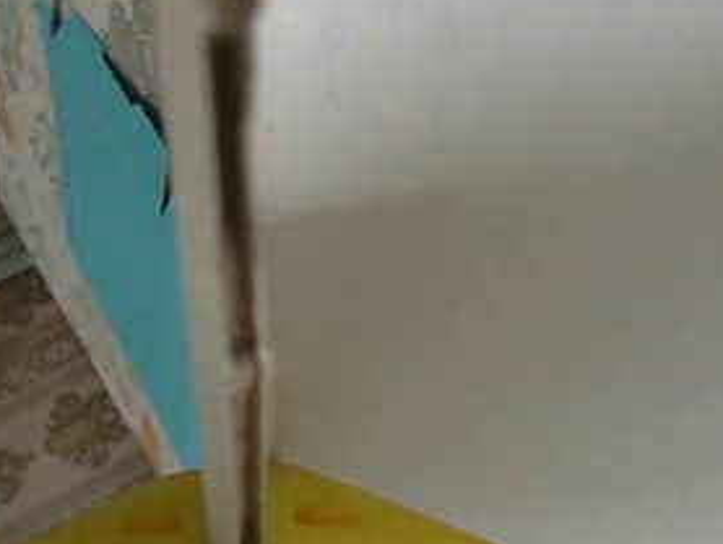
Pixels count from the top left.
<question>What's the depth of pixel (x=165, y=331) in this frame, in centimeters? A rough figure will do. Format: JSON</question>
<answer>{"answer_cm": 52}</answer>
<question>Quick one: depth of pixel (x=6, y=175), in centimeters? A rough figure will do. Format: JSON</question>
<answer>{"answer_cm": 76}</answer>
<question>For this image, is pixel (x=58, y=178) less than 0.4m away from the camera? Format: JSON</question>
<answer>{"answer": false}</answer>
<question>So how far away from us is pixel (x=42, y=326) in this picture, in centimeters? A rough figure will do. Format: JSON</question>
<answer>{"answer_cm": 87}</answer>
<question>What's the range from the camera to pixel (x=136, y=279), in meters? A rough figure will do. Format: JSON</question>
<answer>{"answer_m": 0.52}</answer>
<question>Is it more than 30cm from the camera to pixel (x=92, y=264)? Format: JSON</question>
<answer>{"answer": true}</answer>
